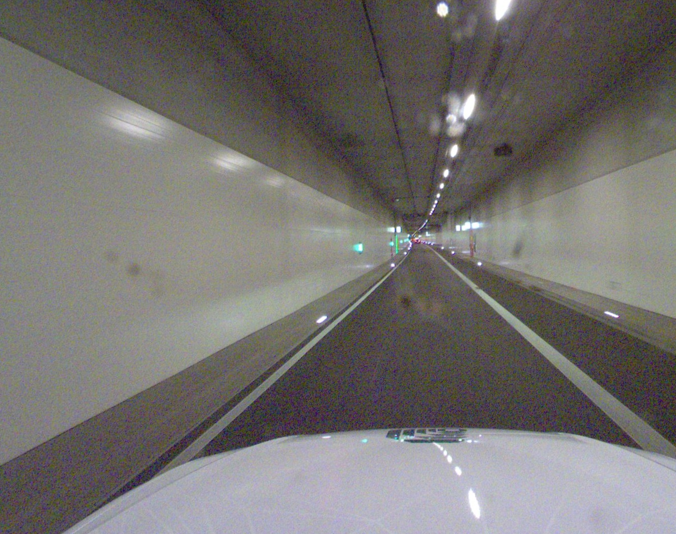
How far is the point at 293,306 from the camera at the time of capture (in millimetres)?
11408

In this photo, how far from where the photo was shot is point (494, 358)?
6.17 meters

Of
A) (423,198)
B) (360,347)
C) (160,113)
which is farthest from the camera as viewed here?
(423,198)

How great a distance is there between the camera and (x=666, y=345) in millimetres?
6273

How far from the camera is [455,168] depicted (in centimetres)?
2235

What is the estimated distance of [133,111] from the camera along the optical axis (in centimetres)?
552

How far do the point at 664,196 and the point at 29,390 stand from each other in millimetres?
9496

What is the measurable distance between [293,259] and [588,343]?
6.75m

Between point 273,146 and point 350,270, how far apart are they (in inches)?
395

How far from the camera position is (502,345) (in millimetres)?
6894

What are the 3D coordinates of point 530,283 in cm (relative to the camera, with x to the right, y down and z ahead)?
(661, 56, 1608)

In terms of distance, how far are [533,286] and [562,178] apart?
3542 millimetres

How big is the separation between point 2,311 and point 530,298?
11.0 metres

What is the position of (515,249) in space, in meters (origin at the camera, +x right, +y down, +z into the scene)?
(8.89, -0.84, 23.36)

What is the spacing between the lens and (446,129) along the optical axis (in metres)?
14.3

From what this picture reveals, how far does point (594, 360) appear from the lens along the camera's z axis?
5714 millimetres

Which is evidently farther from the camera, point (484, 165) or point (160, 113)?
point (484, 165)

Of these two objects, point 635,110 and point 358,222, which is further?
point 358,222

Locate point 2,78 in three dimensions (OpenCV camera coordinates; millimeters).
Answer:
(-2363, -1354, 3960)

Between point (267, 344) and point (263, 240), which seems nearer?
point (267, 344)

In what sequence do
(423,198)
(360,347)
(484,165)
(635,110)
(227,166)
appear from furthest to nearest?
(423,198) > (484,165) > (635,110) > (227,166) > (360,347)

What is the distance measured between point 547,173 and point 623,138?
658cm

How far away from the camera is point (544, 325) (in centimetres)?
822
